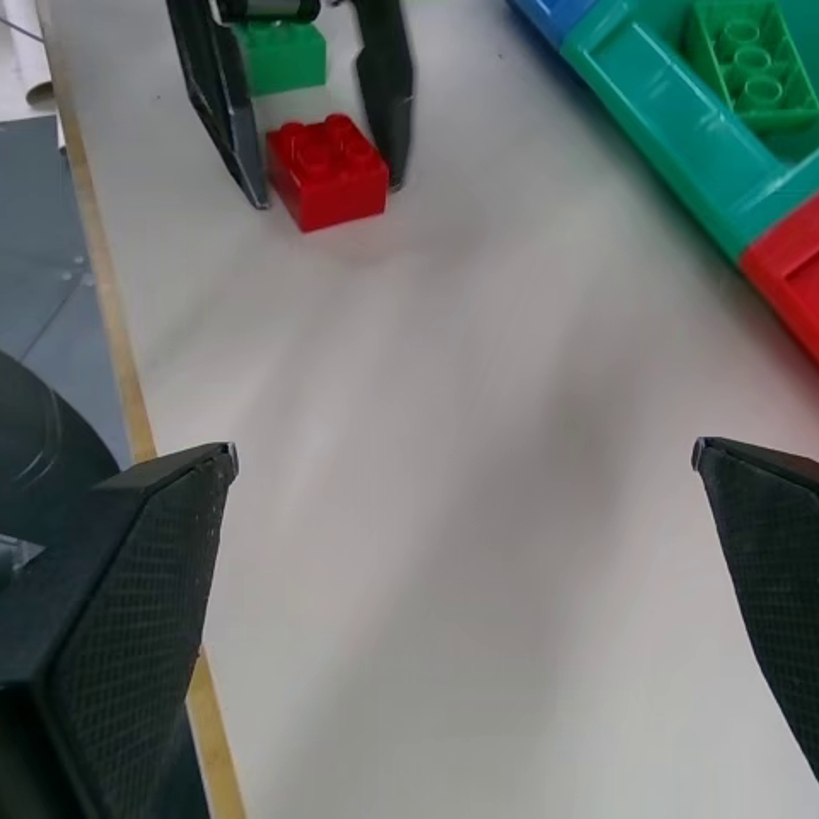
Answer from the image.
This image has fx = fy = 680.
<question>Using screen coordinates where y increases downward, is the dy needed to move a cursor from the green brick near (282, 52) to the small red studded plastic brick near (331, 178) negative or positive?</question>
<answer>Positive.</answer>
<question>Trimming the image from the bottom edge upward, which of the small red studded plastic brick near (331, 178) or the green brick near (282, 52) stays visible longer?</question>
<answer>The green brick.</answer>
